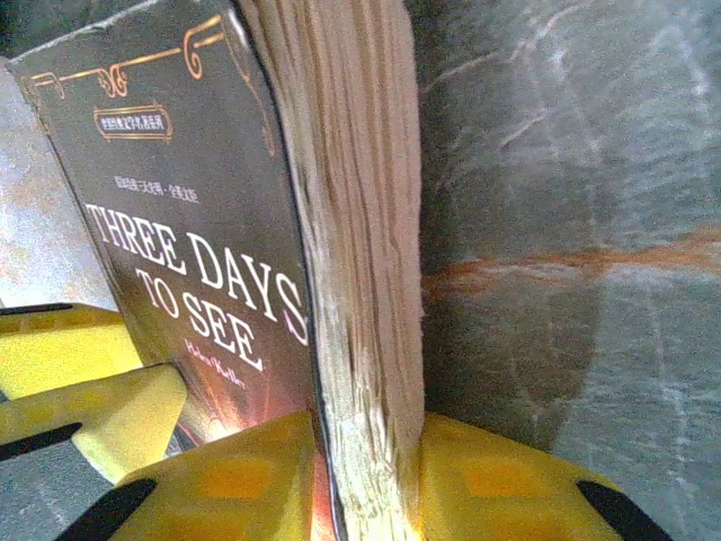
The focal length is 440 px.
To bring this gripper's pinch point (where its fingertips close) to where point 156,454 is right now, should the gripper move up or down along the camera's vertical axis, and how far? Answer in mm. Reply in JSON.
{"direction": "down", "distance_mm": 24}

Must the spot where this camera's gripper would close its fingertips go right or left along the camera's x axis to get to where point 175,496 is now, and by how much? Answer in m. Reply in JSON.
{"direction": "left", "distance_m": 0.026}

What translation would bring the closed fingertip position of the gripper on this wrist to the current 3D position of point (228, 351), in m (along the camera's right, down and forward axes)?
(-0.038, -0.012, 0.028)

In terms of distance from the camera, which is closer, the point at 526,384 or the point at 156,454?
the point at 526,384

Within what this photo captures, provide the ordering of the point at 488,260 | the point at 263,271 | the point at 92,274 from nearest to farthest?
the point at 488,260, the point at 263,271, the point at 92,274

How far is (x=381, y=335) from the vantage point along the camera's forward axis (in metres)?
0.075

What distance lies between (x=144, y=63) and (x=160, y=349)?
0.104 metres

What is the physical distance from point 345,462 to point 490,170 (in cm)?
6.1

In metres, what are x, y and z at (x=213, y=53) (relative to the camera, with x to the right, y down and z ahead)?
(-0.027, -0.039, 0.079)

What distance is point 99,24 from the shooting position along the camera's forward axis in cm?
10.3

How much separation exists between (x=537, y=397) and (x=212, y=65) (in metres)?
0.082

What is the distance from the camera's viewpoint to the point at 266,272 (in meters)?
0.094

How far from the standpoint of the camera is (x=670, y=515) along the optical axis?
66 millimetres

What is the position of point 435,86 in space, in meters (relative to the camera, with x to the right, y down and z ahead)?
(0.010, -0.025, 0.061)

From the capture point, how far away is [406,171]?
6.7 centimetres

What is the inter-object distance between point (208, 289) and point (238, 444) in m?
0.050

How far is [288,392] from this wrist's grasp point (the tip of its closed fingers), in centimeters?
2.3

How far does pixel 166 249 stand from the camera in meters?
0.124

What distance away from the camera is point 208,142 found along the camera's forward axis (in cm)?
9.0

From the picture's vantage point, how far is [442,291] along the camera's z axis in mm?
76

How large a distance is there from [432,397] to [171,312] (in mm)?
92

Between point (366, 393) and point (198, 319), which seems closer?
point (366, 393)

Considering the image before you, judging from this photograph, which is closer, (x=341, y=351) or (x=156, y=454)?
(x=341, y=351)

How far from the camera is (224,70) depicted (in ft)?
0.257

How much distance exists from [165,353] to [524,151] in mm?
146

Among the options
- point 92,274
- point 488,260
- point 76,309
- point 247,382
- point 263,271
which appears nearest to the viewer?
point 488,260

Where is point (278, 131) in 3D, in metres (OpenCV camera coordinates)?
(-0.013, -0.020, 0.066)
